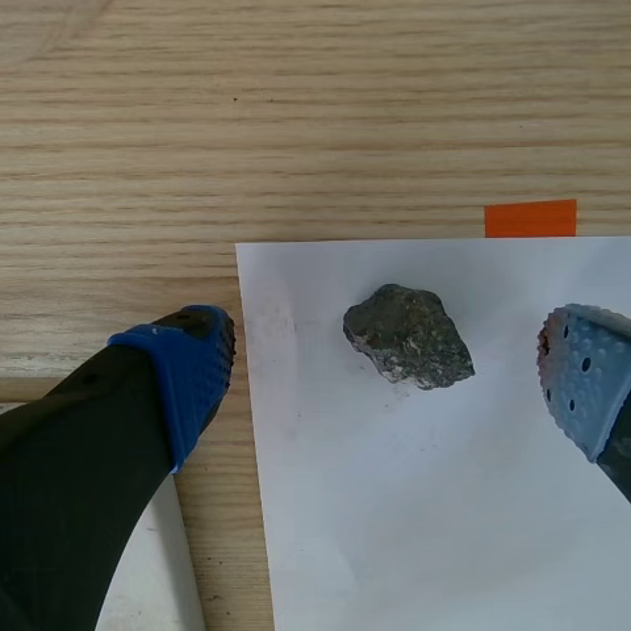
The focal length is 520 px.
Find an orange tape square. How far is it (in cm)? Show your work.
Pixel: (534, 217)
Opposite edges: (485, 220), (576, 217)
Apparent span = √((576 - 485)² + (220 - 217)²) = 91 px
Actual span ≈ 2.0 cm
Depth = focal length × actual span / apparent span = 520 × 2.0 / 91 = 11.4 cm
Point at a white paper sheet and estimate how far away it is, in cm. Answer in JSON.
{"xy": [439, 509], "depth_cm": 14.6}
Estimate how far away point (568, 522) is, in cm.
14.7
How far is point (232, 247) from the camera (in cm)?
12.1
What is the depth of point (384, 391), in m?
0.133
